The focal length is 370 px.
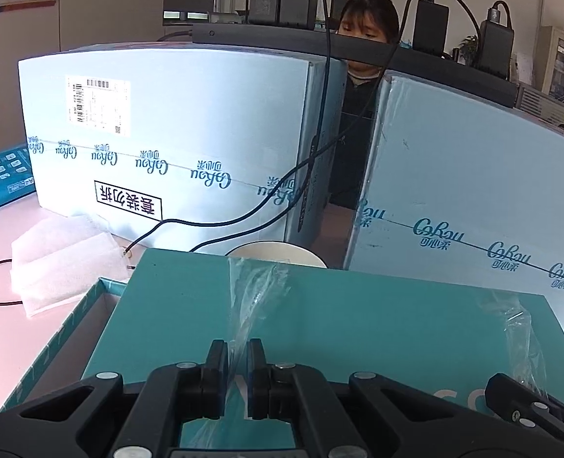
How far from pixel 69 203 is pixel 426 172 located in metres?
0.51

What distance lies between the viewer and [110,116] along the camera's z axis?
412 mm

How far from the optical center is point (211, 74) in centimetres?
34.2

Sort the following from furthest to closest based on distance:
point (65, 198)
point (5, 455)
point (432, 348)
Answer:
point (65, 198) > point (432, 348) > point (5, 455)

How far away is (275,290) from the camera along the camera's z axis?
20.5 cm

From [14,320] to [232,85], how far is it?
35.7 centimetres

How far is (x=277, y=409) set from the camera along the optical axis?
9.7 cm

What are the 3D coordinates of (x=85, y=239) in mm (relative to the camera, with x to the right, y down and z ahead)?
(-264, 10, 445)

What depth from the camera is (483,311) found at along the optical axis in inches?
8.44

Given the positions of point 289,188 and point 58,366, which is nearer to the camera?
point 58,366

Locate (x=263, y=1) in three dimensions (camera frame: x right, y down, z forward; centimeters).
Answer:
(-1.5, -28.7, 39.7)

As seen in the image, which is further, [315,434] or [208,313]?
[208,313]

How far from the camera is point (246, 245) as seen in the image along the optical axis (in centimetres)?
38.9

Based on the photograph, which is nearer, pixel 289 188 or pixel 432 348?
pixel 432 348

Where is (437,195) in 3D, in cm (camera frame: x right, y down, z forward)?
(14.8, -3.4, 32.7)

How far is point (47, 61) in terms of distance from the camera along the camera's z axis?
0.40 meters

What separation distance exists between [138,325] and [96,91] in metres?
0.36

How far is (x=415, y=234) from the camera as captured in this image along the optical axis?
0.35m

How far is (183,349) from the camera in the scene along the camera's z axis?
163mm

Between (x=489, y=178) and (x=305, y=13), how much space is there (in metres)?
0.28

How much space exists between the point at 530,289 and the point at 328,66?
1.047 ft

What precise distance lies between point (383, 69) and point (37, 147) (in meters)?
0.52

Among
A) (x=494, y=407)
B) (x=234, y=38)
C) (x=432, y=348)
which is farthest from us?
(x=234, y=38)
